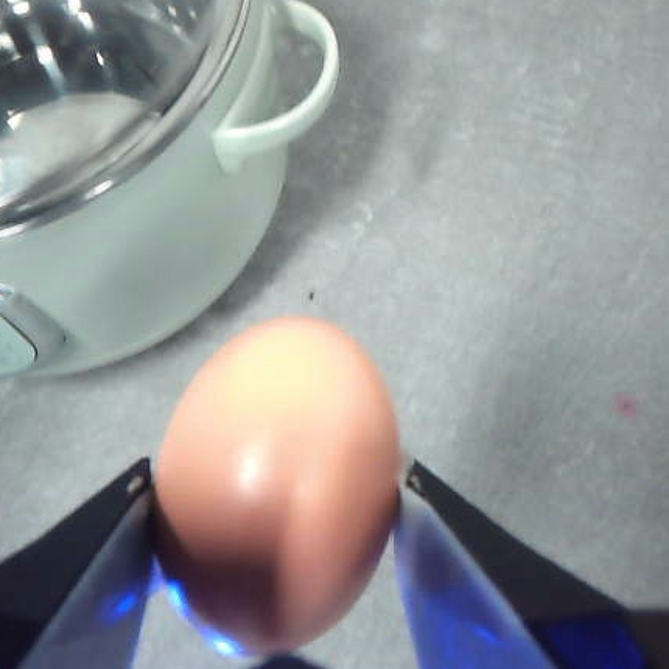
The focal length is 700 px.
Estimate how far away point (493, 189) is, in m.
0.386
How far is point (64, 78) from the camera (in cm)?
40.3
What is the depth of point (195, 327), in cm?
37.0
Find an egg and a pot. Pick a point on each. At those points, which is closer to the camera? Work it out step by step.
Egg: at (279, 465), depth: about 10.4 cm
Pot: at (101, 159), depth: about 24.4 cm
Comparison: 10.4 < 24.4
Answer: egg
